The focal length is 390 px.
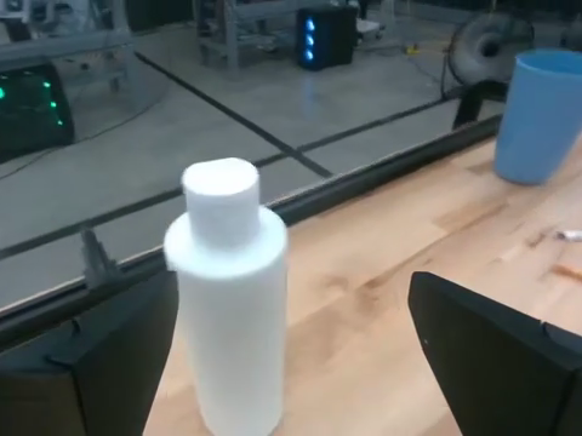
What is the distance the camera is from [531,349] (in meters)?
0.069

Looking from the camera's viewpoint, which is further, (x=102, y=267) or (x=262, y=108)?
(x=262, y=108)

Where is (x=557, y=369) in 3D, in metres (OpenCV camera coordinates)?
(0.042, 0.024, 0.064)

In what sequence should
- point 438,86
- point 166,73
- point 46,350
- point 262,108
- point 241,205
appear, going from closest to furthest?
1. point 46,350
2. point 241,205
3. point 262,108
4. point 438,86
5. point 166,73

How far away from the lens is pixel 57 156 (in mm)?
2300

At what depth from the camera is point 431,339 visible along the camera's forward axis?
9.8cm

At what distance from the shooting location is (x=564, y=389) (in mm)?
63

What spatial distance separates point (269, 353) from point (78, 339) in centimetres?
12.3

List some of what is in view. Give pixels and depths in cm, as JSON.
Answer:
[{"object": "white paint bottle", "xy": [228, 308], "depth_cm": 14.6}]

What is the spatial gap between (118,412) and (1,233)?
210.0cm

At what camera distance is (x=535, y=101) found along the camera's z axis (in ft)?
1.285

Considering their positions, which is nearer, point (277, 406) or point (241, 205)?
point (241, 205)

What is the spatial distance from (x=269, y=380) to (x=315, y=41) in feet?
11.829

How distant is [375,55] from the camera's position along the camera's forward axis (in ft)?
12.901

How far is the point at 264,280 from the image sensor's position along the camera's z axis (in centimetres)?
14.6

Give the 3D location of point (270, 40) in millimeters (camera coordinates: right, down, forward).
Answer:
(-201, -1730, 3826)

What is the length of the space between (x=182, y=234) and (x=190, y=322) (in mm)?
37

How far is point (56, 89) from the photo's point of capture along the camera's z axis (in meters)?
2.246
